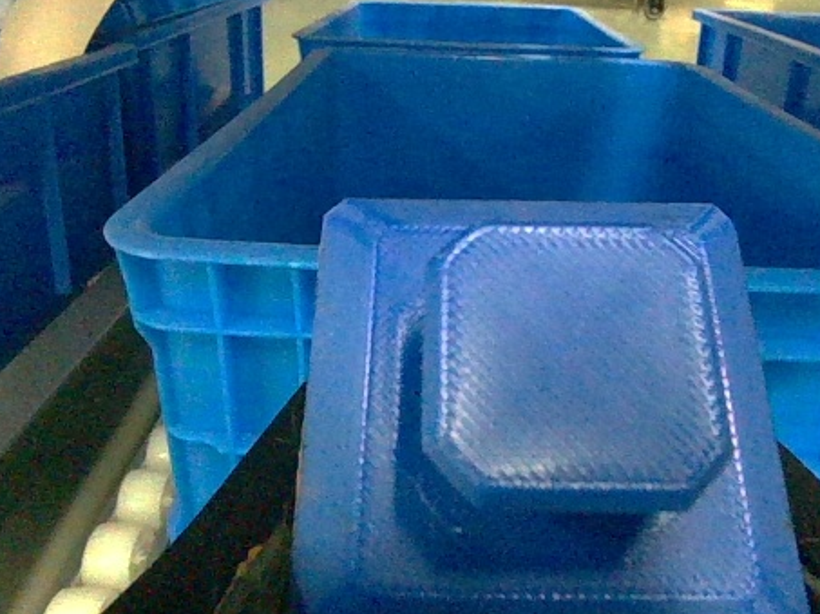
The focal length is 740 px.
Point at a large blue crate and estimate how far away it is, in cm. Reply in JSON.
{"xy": [500, 22], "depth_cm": 102.6}
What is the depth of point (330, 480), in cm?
6.3
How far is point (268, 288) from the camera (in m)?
0.23
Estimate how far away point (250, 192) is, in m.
0.37
